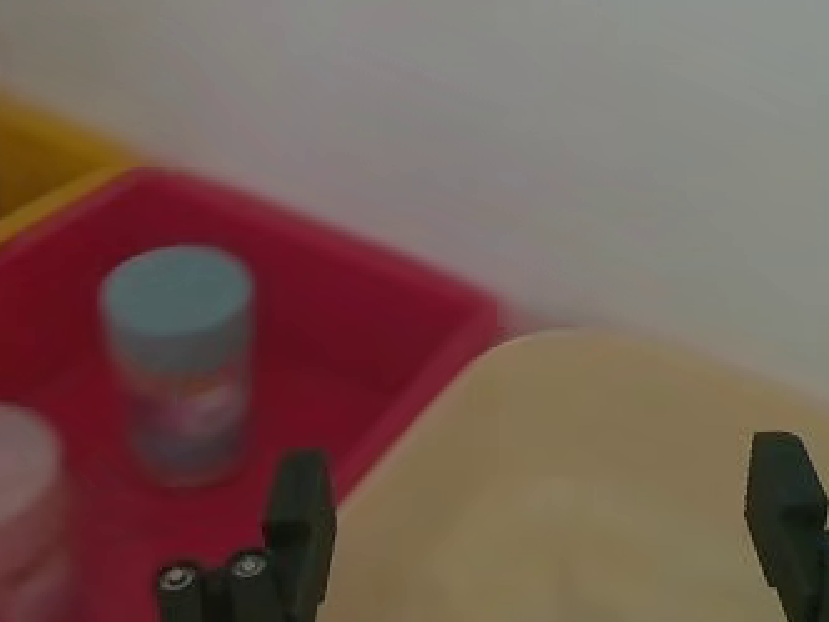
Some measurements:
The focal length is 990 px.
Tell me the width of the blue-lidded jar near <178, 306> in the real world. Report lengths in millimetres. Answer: Probably around 44 mm.
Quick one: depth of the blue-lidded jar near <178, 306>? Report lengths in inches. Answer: Approximately 13 in.
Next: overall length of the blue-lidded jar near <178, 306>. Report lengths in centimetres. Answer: It comes to about 9 cm.
